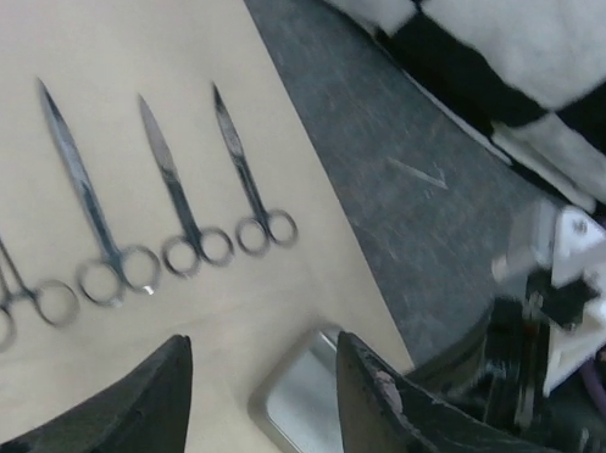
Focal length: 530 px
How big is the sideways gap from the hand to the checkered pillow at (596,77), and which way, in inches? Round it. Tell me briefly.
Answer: My estimate is 10 inches to the right.
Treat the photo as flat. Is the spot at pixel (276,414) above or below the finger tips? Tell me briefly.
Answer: In the photo, the spot at pixel (276,414) is below the finger tips.
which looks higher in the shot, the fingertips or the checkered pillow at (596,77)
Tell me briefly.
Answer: In the shot, the checkered pillow at (596,77) appears higher than the fingertips.
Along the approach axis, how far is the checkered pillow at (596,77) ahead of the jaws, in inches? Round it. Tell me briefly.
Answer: Close to 12 inches.
